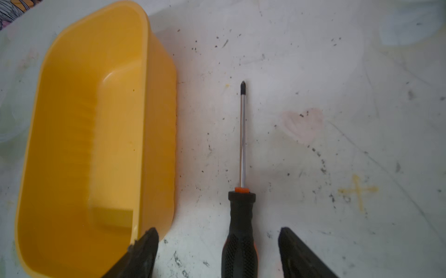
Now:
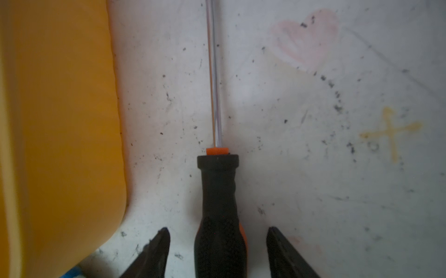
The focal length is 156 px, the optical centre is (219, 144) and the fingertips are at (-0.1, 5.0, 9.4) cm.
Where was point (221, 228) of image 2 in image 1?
[241, 243]
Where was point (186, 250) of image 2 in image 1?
[212, 259]
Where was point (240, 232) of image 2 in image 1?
[254, 248]
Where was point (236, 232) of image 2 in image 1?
[251, 246]
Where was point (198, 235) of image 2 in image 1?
[225, 247]
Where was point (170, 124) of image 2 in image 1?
[209, 166]
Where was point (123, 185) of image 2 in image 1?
[172, 204]
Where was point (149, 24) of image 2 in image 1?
[201, 100]
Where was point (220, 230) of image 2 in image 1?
[241, 245]
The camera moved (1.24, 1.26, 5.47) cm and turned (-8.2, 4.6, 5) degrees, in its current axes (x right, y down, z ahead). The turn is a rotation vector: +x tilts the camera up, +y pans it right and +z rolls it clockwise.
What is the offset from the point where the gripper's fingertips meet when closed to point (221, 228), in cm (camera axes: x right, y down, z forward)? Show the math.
In image 1: (241, 243)
Lens distortion: small, but non-square pixels can throw off triangulation
Depth ≈ 8.1 cm
Right of the camera ≈ 0.1 cm
Down from the camera ≈ 4.0 cm
Offset = (right, down, depth) - fingertips = (0.1, 4.0, 8.1) - (-0.1, 5.0, 9.4) = (0.2, -1.0, -1.3) cm
Would closing now pinch that exact spot? maybe
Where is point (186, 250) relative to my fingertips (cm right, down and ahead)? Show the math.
In image 1: (212, 259)
Lens distortion: small
Without the rotation = (212, 259) rotated by (8.2, -4.6, -5) degrees = (209, 229)
Parallax in x = 209 - 186 = 23 px
Pixels from centre = 209 - 219 = -10 px
Depth = (focal length · move right - pixels from centre · move ahead) / parallax = (156 · 1.24 - (-10) · 5.47) / 23 = (193.44 - (-54.7)) / 23 = 248.14 / 23 = 10.8 cm
Right of the camera ≈ -2.3 cm
Down from the camera ≈ 6.9 cm
Offset = (right, down, depth) - fingertips = (-2.3, 6.9, 10.8) - (-0.1, 5.0, 9.4) = (-2.2, 1.9, 1.4) cm
Would closing now pinch that exact spot? no
